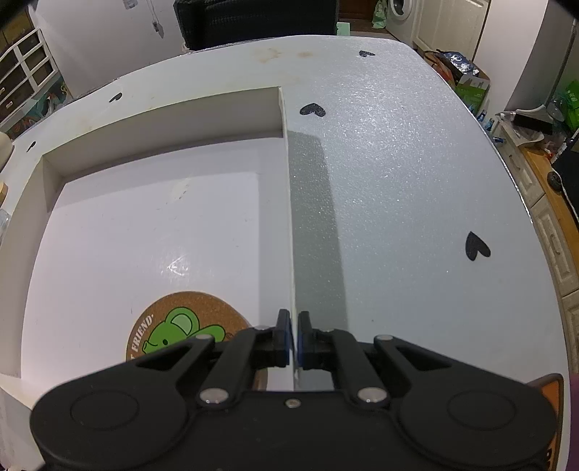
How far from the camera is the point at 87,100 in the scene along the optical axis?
34.8 centimetres

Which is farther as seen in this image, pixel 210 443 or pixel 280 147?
pixel 280 147

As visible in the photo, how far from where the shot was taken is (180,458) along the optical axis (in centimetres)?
3.5

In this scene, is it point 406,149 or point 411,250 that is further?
point 406,149

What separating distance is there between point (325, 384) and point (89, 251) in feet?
0.755

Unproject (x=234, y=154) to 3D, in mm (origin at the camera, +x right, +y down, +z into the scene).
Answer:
(-56, -89, 231)

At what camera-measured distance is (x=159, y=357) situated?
0.069 meters

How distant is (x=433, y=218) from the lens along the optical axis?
19.5 cm

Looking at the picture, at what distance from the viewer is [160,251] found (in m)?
0.193

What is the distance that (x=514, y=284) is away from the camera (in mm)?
166

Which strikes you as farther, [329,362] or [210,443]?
[329,362]

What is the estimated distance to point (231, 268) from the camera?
184mm

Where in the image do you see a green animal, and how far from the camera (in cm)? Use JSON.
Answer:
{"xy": [181, 326], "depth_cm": 15.9}

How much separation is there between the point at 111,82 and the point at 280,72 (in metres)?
0.370

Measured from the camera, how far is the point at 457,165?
21.8 cm

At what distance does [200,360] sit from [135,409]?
30mm

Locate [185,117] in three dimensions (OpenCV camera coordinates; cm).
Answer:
(-10.5, -12.8, 21.9)

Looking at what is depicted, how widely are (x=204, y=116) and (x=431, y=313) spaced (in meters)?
0.252
